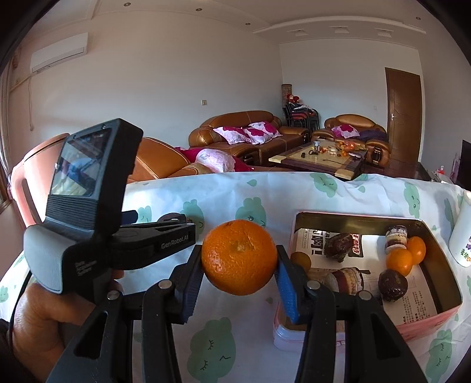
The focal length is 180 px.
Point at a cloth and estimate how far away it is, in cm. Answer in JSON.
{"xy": [268, 198], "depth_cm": 25.4}
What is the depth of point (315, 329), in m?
0.047
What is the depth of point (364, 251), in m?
0.190
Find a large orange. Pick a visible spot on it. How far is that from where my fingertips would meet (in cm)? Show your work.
Where the fingertips would meet: pixel (238, 252), depth ≈ 12.9 cm
Large orange: pixel (239, 257), depth ≈ 9.6 cm
Ahead = object depth - fingertip depth = 9.6 - 12.9 = -3.3 cm
Right of the fingertips ≈ 0.0 cm
Down from the fingertips ≈ -0.7 cm
Distance = √(ahead² + right² + down²) = √((-3.3)² + 0.0² + (-0.7)²) = 3.4 cm
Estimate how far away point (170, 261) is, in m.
0.222
